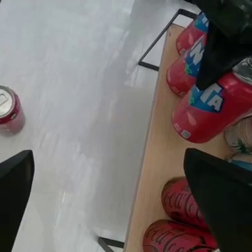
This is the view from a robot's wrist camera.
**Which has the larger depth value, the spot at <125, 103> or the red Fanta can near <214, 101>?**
My answer is the spot at <125, 103>.

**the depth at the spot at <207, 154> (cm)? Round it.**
Maybe 11 cm.

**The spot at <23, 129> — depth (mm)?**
That's 449 mm.

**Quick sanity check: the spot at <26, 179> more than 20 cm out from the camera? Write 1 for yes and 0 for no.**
0

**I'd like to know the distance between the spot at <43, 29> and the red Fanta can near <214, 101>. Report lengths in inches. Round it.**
Straight line: 17 in.

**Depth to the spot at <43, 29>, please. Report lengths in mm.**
I'd estimate 518 mm.

